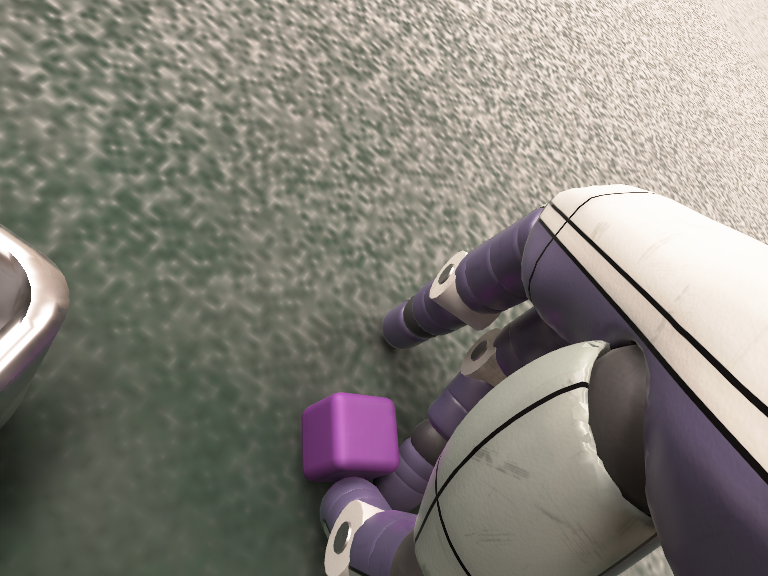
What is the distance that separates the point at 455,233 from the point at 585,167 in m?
0.141

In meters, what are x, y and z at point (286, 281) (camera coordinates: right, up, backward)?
(-0.030, 0.002, -0.195)

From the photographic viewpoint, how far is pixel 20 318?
0.098m

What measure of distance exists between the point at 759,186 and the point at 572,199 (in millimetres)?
525

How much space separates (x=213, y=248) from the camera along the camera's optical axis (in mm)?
185

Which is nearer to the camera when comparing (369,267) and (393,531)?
(393,531)

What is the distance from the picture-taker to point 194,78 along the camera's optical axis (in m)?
0.212

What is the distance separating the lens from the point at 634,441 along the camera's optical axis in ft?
0.248

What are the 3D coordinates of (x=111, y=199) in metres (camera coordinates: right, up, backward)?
(-0.074, 0.024, -0.173)

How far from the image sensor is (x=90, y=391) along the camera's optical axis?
14.6cm

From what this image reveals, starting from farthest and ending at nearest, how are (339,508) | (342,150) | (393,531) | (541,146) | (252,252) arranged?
(541,146) > (342,150) > (252,252) > (339,508) > (393,531)

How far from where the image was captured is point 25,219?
15.6 centimetres

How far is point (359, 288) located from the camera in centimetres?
21.2

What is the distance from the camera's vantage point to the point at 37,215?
15.8 cm

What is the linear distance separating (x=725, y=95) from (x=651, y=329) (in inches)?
26.04

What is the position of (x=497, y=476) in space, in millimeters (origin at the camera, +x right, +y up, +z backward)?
(15, -25, -85)

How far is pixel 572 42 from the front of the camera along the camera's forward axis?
0.443 metres

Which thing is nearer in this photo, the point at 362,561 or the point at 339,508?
the point at 362,561

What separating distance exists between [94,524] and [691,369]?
12.2cm

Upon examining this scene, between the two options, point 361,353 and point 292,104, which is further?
point 292,104

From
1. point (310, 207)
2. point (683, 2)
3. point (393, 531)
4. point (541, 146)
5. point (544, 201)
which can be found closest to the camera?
point (393, 531)

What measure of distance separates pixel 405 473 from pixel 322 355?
4.4 centimetres
